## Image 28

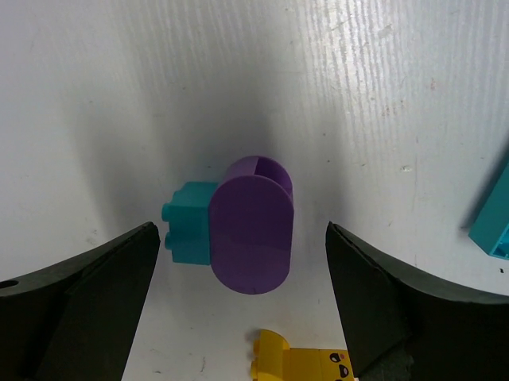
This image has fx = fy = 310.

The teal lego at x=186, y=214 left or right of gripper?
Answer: left
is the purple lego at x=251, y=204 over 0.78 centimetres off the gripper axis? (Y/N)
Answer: Y
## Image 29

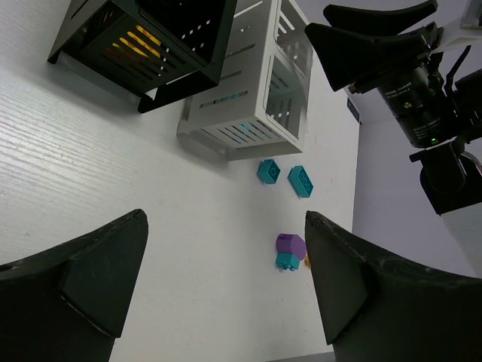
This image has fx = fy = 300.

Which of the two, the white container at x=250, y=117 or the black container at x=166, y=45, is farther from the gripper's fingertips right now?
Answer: white container
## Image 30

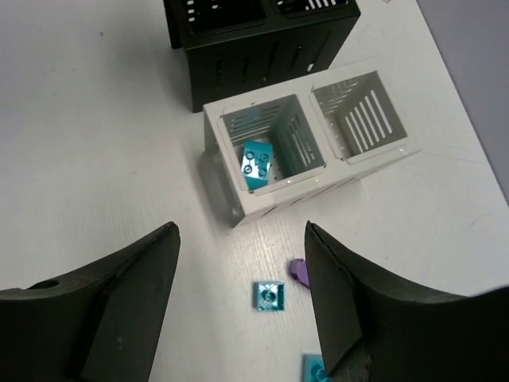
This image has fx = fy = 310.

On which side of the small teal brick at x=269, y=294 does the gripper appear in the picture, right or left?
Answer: left
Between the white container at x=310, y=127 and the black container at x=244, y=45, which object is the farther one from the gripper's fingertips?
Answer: black container
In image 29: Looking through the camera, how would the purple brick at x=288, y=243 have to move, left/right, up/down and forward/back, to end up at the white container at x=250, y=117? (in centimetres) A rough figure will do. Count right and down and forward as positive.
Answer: [-8, -18, -23]
